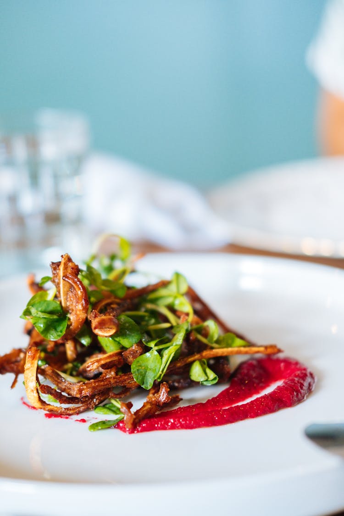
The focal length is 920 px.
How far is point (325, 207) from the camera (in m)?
0.823
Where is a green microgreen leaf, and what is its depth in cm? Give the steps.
Position in the image: (173, 348)
Edges: (157, 380), (185, 322)
Span in pixels = sqrt((185 - 157)^2 + (380 - 322)^2) = 64 px
Real span: about 3.3 cm
Distance = focal length * real span / span in pixels = 920 * 3.3 / 64 = 47.4 cm
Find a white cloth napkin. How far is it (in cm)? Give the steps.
Position in the image: (148, 206)
Edges: (84, 181), (228, 238)
Span in pixels = sqrt((228 - 84)^2 + (238 - 181)^2) = 155 px
Real span: about 14.6 cm
Distance = focal length * real span / span in pixels = 920 * 14.6 / 155 = 86.7 cm
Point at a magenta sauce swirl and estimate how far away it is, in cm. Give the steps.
Position in the image: (237, 393)
Edges: (121, 430), (310, 372)
Span in pixels = sqrt((310 - 121)^2 + (430 - 372)^2) = 198 px
Real span: about 9.7 cm
Distance = focal length * real span / span in pixels = 920 * 9.7 / 198 = 45.1 cm
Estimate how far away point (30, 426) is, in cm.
44.5
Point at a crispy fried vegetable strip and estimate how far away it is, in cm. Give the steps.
Position in the image: (223, 353)
Edges: (167, 368), (276, 346)
Span in pixels = sqrt((276 - 167)^2 + (368 - 346)^2) = 111 px
Real span: about 5.8 cm
Distance = focal length * real span / span in pixels = 920 * 5.8 / 111 = 48.1 cm
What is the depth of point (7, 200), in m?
0.803
